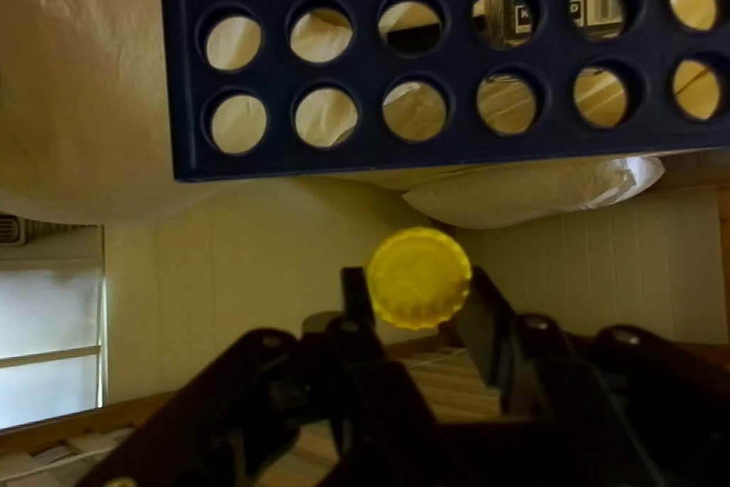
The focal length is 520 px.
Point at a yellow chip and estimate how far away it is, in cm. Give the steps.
Position in the image: (418, 271)
Endpoints: (409, 229), (429, 328)
Size in the image = √((429 − 409)² + (328 − 229)²) = 101 px
True size ≈ 3.1 cm
Distance = focal length × true size / size in the image = 520 × 3.1 / 101 = 16.0 cm
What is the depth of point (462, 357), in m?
1.748
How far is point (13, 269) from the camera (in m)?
1.137
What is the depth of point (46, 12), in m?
0.398
